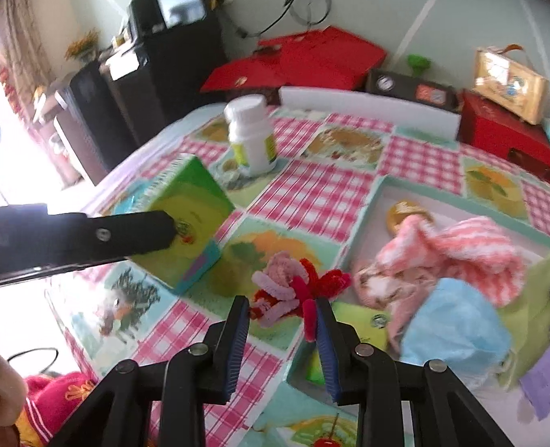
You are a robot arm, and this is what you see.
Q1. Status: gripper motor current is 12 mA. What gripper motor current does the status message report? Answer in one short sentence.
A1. The gripper motor current is 12 mA.

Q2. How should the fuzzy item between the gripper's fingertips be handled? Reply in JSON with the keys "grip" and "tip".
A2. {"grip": "gentle", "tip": "Squeeze lightly so the soft fibres are not crushed or pulled out."}

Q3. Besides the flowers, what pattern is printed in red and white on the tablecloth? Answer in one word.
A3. Checkered

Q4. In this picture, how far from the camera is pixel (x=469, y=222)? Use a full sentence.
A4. Pixel (x=469, y=222) is at a depth of 16.6 centimeters.

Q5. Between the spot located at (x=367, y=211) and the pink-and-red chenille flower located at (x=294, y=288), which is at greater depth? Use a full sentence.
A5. Seen from the camera, of the spot located at (x=367, y=211) and the pink-and-red chenille flower located at (x=294, y=288) the further one is the spot located at (x=367, y=211).

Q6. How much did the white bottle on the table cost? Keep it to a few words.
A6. Can't tell from the photo.

